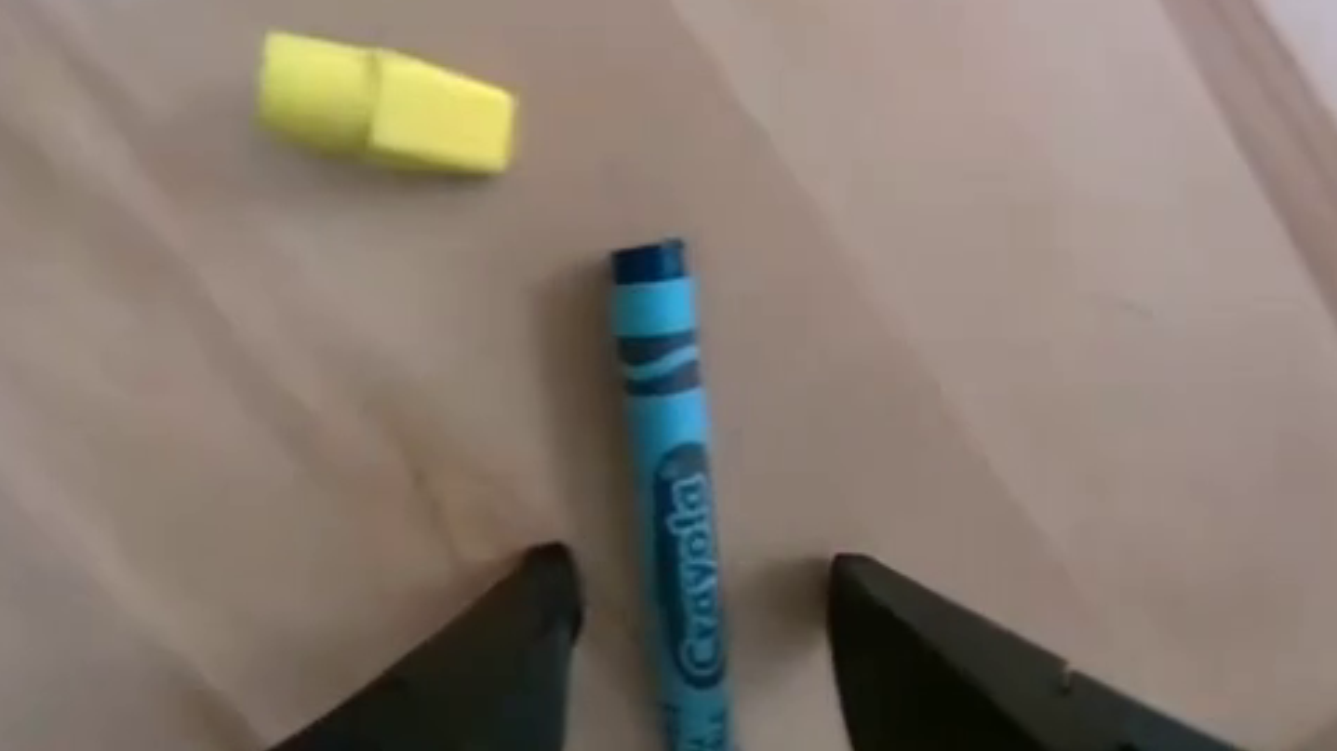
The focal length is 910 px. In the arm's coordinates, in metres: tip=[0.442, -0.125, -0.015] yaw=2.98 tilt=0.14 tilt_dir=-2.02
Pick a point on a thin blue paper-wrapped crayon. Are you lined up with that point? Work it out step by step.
Thin blue paper-wrapped crayon: at (674, 540)
Going straight down, the gripper lands at: (710, 591)
Error right in the picture ≈ -0.006 m
Error up in the picture ≈ 0.012 m
Picture right, in the arm's axes = (cos(yaw), sin(yaw)) = (cos(2.98), sin(2.98)) = (-0.987, 0.161)
Picture up, in the arm's axes = (-sin(yaw), cos(yaw)) = (-0.161, -0.987)
Move = error right × picture right + error up × picture up = -0.006 × (-0.987, 0.161) + 0.012 × (-0.161, -0.987) = (0.004, -0.013) m
New position = tip + move = (0.442, -0.125) + (0.004, -0.013) = (0.446, -0.138) m
Length of the move = √(0.004² + (-0.013)²) = 0.014 m
Lined up (within 0.02 m)? 0.014 < 0.02, so yes
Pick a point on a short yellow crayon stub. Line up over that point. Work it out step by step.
Short yellow crayon stub: at (389, 104)
Going straight down, the gripper lands at: (710, 591)
Error right in the picture ≈ -0.031 m
Error up in the picture ≈ 0.053 m
Picture right, in the arm's axes = (cos(yaw), sin(yaw)) = (cos(2.98), sin(2.98)) = (-0.987, 0.161)
Picture up, in the arm's axes = (-sin(yaw), cos(yaw)) = (-0.161, -0.987)
Move = error right × picture right + error up × picture up = -0.031 × (-0.987, 0.161) + 0.053 × (-0.161, -0.987) = (0.022, -0.057) m
New position = tip + move = (0.442, -0.125) + (0.022, -0.057) = (0.464, -0.182) m
Length of the move = √(0.022² + (-0.057)²) = 0.061 m
Lined up before the move (within 0.02 m)? 0.061 ≥ 0.02, so no
